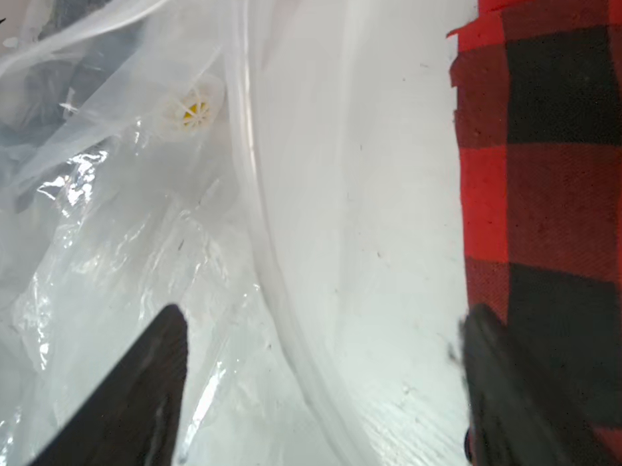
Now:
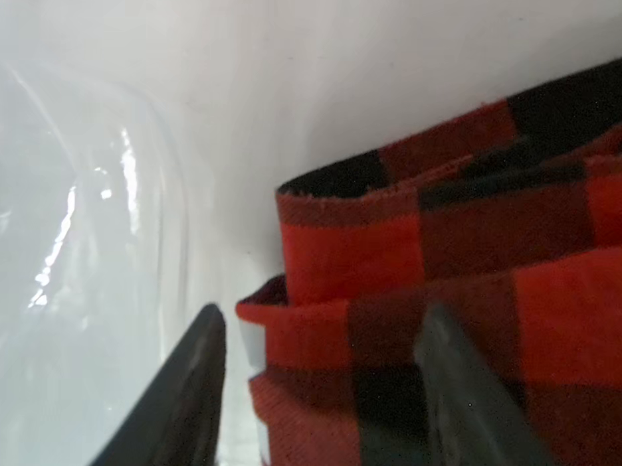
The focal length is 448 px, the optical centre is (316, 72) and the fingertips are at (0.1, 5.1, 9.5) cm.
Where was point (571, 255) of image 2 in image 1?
out of view
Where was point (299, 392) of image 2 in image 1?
[475, 61]
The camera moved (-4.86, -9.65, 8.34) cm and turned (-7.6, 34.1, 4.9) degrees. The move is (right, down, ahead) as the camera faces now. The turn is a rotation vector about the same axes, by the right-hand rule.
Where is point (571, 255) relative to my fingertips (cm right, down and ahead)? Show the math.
Match in image 1: out of view, so can't triangulate
Depth by eye ≈ 9.8 cm
Right of the camera ≈ 5.6 cm
Down from the camera ≈ 3.8 cm
Offset = (right, down, depth) − fingertips = (5.6, 3.8, 9.8) − (0.1, 5.1, 9.5) = (5.5, -1.3, 0.3) cm
Between the fingers? no
